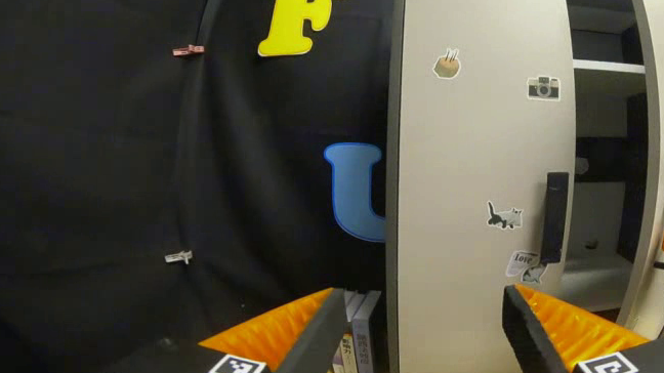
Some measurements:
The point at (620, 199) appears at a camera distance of 583 mm.
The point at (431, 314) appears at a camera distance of 488 mm.
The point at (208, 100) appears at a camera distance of 942 mm.
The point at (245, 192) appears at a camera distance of 990 mm.
